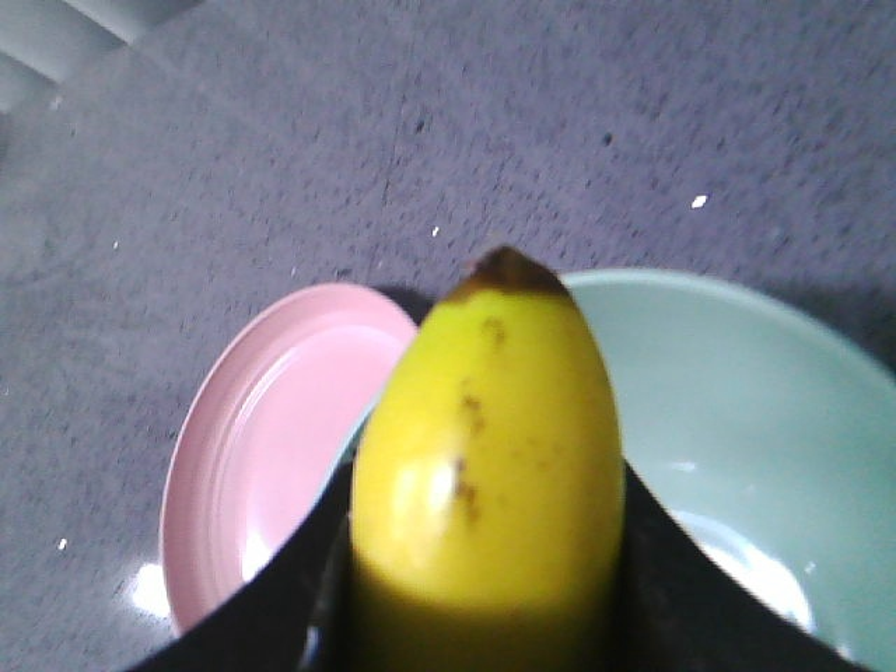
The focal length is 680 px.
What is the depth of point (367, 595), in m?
0.077
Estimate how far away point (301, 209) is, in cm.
45.9
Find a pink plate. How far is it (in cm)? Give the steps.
Pixel: (277, 406)
Endpoints: (168, 595), (352, 285)
Size in pixels = √((352 − 168)² + (595 − 285)²) = 360 px
Real size ≈ 19.6 cm
Depth = focal length × real size ÷ size in pixels = 680 × 19.6 ÷ 360 = 37.0 cm
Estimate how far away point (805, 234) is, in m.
0.262
